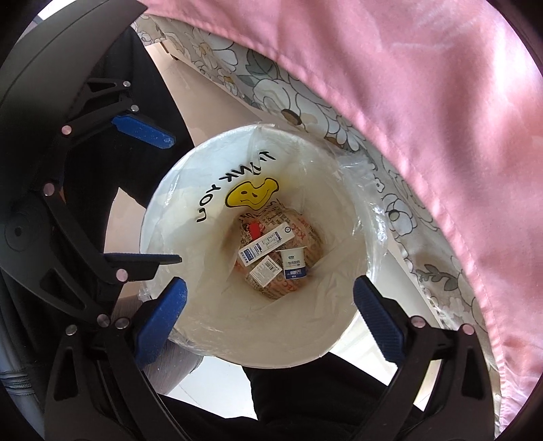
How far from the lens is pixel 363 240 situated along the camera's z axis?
17.2 cm

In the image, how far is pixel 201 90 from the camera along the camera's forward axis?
1.976 feet

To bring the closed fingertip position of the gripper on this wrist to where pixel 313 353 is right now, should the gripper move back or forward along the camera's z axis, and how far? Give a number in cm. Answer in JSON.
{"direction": "forward", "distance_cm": 3.8}

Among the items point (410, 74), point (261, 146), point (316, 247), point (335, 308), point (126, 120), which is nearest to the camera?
point (410, 74)

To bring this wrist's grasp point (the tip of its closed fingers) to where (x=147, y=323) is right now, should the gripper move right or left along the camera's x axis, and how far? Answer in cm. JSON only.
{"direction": "left", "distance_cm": 5.1}

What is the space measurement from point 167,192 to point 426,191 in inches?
9.54

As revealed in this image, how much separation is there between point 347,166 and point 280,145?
8.3 cm

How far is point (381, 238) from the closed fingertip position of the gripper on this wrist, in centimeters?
10.4

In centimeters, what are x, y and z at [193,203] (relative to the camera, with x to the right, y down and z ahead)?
(-10.7, -2.6, 28.1)

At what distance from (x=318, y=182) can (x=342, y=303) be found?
0.134m

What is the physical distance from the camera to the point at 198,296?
24.7 centimetres

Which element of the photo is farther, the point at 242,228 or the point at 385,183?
the point at 242,228

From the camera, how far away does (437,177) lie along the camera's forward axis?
6.4 centimetres

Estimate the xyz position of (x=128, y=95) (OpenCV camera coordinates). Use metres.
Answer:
(-0.115, -0.104, 0.117)

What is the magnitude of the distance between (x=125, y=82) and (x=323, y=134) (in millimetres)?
190

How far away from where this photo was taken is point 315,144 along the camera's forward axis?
0.623 ft

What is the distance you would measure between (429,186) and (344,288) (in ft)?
0.531

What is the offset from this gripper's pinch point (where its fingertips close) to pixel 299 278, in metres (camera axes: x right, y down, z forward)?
(0.059, 0.076, 0.275)

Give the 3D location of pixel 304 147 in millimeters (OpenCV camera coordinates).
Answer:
(36, -74, 197)

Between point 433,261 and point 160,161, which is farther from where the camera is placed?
point 160,161

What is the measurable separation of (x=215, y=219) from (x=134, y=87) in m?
0.247

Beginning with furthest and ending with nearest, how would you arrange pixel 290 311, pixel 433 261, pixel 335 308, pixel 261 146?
pixel 290 311, pixel 261 146, pixel 335 308, pixel 433 261

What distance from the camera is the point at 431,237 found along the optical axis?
0.129m

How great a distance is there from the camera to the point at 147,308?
75 millimetres

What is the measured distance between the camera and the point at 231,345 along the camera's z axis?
0.192 metres

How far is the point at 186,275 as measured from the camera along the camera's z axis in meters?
0.251
